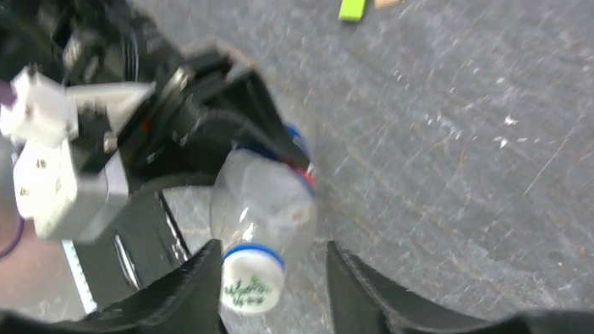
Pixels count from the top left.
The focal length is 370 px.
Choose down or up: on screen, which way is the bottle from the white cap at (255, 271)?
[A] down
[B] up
B
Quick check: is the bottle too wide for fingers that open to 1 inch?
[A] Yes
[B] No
A
